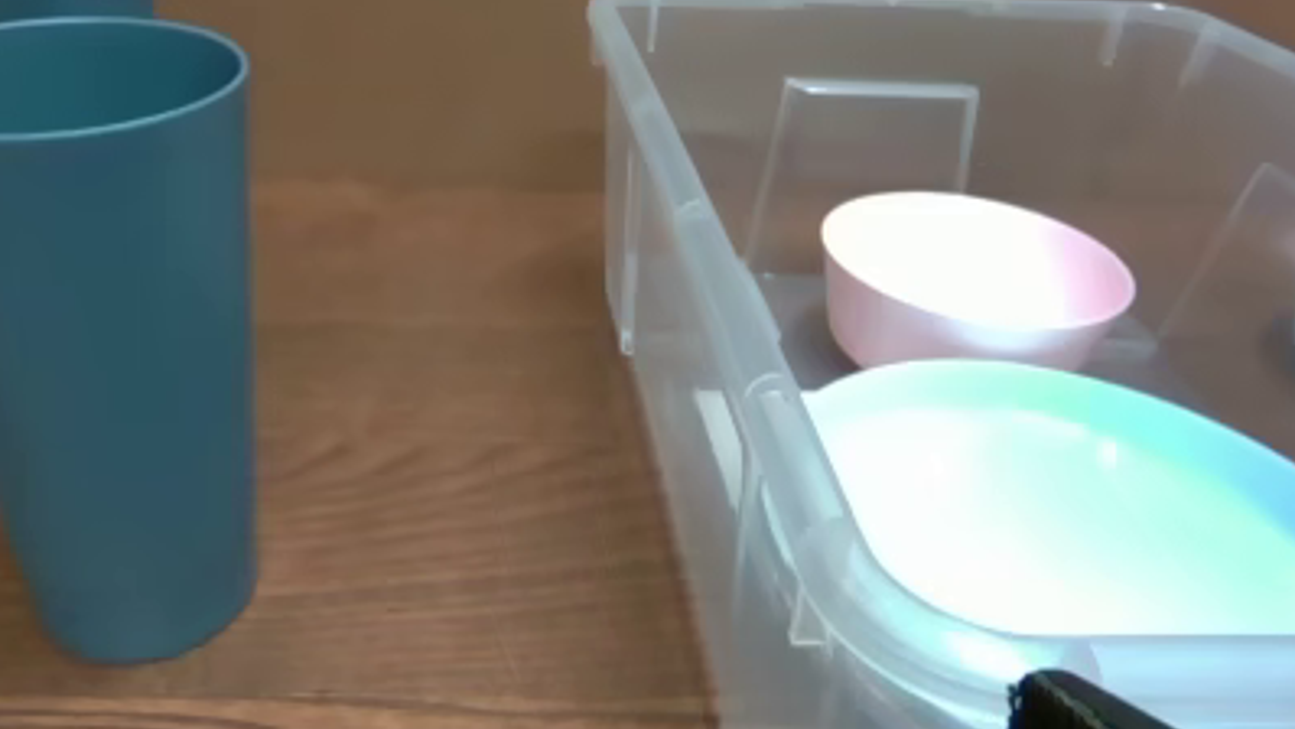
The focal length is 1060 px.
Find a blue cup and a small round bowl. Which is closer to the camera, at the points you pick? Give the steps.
Blue cup: pixel (82, 278), depth ≈ 23.0 cm
Small round bowl: pixel (964, 278), depth ≈ 43.6 cm
Compare the depths: 23.0 < 43.6
Closer: blue cup
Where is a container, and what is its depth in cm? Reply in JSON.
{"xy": [1111, 115], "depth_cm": 44.8}
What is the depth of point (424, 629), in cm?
31.9
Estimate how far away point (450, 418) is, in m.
0.415
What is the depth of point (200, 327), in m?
0.256
